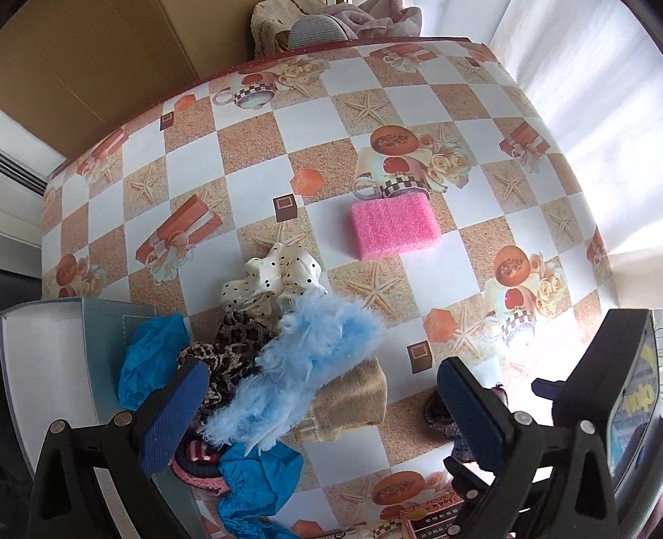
Using depth, how far is the polka-dot scrunchie at 276,276 from the pink sponge at 393,226?
approximately 4.0 inches
Using depth, how far is the spot at pixel 479,183 from the leopard scrunchie at 227,357?
approximately 11.1 inches
Using depth, how far is the spot at pixel 315,195 from the tan knit at 352,401?
approximately 7.0 inches
Using depth, how far is the spot at pixel 289,76 from the spot at pixel 166,141?
approximately 6.5 inches
